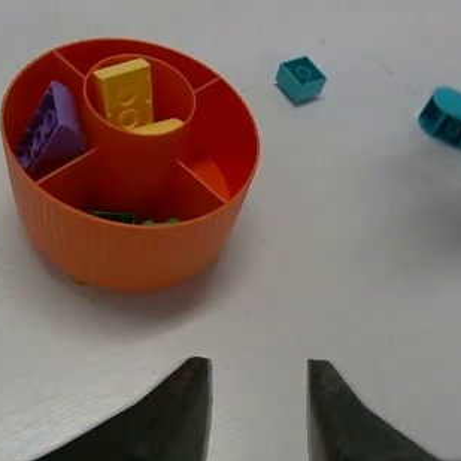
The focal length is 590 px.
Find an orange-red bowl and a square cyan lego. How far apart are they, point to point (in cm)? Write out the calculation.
Orange-red bowl: at (133, 246), depth ≈ 33.0 cm
Square cyan lego: at (300, 79), depth ≈ 52.4 cm
Difference in the image plane ≈ 19.7 cm
Depth difference = 52.4 − 33.0 = 19.4 cm
Distance = √(difference in the image plane² + depth difference²) = √(19.7² + 19.4²) = 27.6 cm
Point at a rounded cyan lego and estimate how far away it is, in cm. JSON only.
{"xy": [454, 115], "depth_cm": 54.2}
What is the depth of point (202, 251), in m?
0.368
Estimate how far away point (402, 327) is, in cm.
44.9
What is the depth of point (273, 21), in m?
0.583
